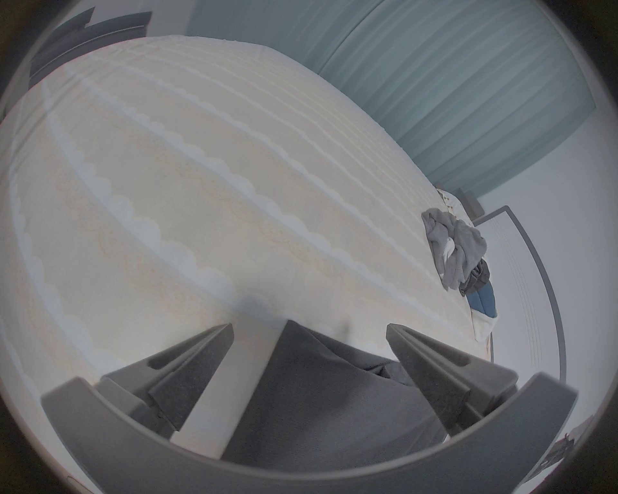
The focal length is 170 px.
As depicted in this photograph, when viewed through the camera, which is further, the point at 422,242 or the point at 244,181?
the point at 422,242

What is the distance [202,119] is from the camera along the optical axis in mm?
135

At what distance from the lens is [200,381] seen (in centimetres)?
5.3

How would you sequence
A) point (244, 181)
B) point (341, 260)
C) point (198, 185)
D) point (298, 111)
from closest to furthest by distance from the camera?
1. point (198, 185)
2. point (244, 181)
3. point (341, 260)
4. point (298, 111)

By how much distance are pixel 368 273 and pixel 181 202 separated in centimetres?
18.2

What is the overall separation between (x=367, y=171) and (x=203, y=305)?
32.9cm

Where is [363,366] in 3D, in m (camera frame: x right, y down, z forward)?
(0.044, 0.095, 0.113)

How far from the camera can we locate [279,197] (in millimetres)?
148

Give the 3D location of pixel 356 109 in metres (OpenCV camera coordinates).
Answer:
(0.229, -0.658, 0.640)

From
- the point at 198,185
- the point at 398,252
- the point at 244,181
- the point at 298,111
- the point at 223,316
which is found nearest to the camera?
the point at 223,316

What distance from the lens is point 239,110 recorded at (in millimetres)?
172

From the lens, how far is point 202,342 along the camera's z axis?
0.063 metres

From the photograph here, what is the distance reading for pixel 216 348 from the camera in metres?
0.070

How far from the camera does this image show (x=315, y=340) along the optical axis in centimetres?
10.6

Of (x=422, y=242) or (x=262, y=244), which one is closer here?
(x=262, y=244)

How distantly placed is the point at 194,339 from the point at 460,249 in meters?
0.479

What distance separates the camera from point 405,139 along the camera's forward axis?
1029 mm

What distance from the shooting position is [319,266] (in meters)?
0.142

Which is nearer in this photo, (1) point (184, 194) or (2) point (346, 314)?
(1) point (184, 194)

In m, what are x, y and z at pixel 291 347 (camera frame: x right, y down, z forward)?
(-0.011, 0.062, 0.093)

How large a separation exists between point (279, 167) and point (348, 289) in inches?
5.55

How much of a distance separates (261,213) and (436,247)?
0.385 metres

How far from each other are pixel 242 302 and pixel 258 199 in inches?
3.30
